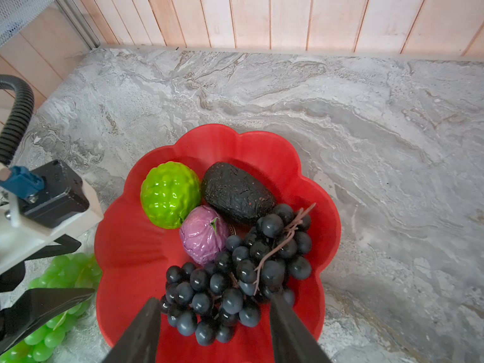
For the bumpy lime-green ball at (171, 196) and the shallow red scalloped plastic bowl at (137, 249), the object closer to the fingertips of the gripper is the bumpy lime-green ball.
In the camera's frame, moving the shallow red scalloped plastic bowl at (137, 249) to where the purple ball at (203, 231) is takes 8.4 cm right, 3.1 cm up and 5.5 cm back.
